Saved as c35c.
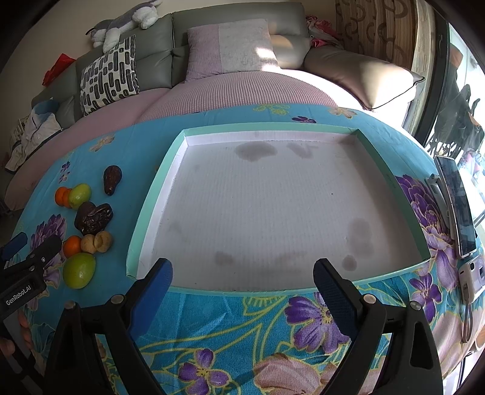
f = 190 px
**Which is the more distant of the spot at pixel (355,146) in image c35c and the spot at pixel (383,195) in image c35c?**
spot at pixel (355,146) in image c35c

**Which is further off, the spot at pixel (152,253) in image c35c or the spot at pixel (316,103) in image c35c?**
spot at pixel (316,103) in image c35c

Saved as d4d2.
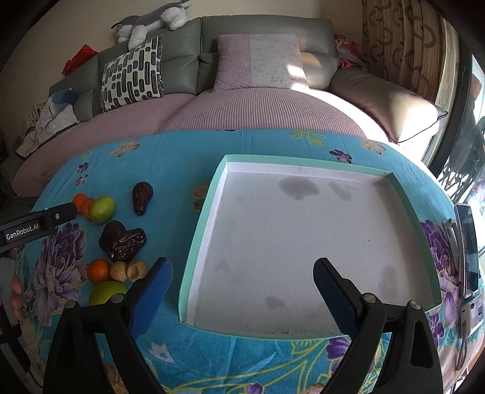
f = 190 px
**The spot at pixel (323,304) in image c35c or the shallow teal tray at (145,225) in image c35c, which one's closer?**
spot at pixel (323,304) in image c35c

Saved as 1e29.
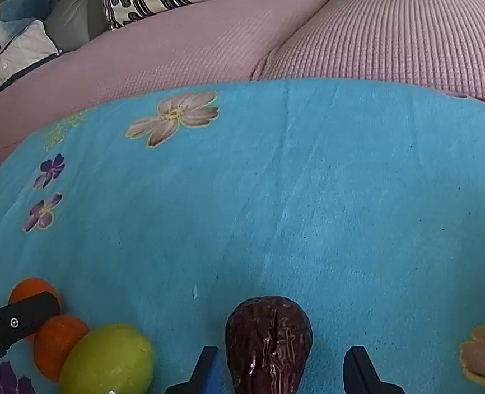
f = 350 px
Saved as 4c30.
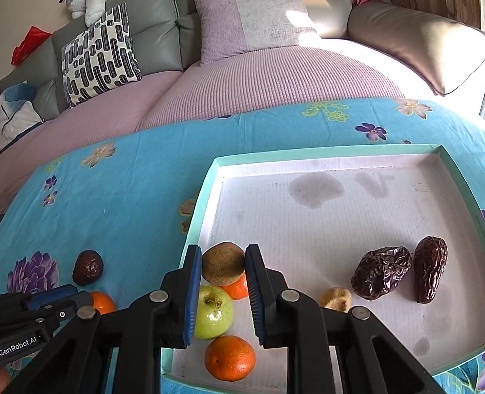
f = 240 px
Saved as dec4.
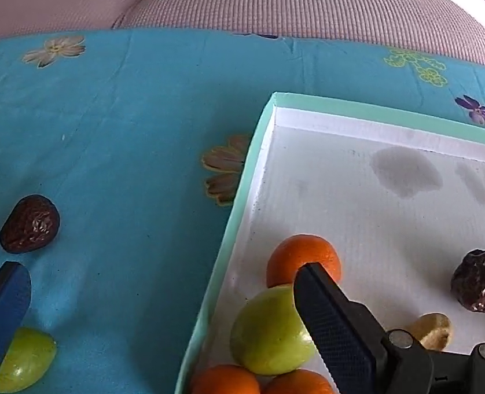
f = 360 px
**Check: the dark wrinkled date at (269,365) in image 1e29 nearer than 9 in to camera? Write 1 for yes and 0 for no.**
1

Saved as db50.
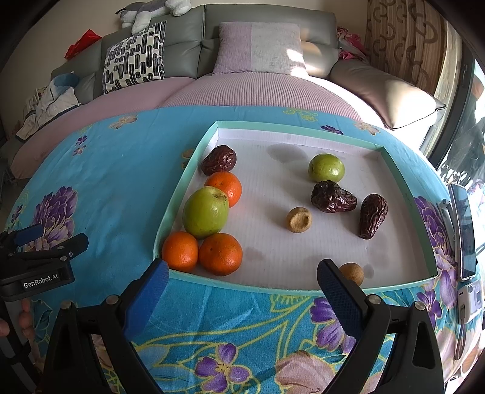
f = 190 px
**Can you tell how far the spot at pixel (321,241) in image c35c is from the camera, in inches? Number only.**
6.6

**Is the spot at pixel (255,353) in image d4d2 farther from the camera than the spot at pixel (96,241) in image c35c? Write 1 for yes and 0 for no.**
0

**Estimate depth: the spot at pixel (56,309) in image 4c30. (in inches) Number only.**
5.1

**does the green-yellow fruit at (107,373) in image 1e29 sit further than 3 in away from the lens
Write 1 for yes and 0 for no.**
1

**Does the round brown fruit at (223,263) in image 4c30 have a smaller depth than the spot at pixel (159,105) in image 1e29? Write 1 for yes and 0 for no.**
1

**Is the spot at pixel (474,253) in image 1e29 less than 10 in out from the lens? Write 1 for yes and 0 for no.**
1

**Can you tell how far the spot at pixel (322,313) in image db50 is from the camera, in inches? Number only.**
5.1

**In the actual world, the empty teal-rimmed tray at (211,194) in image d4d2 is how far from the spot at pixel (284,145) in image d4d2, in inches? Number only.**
7.8

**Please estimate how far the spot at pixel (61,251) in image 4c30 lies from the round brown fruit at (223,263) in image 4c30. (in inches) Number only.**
11.3

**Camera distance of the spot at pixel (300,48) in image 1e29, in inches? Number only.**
14.9

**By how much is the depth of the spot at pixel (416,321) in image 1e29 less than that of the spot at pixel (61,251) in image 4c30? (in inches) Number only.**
5.3

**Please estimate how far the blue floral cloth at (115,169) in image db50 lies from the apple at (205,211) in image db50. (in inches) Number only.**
8.8

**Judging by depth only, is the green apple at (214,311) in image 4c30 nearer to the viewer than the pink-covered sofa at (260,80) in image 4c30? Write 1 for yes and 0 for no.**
1

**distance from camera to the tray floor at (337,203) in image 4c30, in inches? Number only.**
9.1

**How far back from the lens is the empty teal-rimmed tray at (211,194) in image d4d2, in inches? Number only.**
9.0

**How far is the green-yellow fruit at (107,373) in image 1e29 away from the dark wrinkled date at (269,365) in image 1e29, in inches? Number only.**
2.7

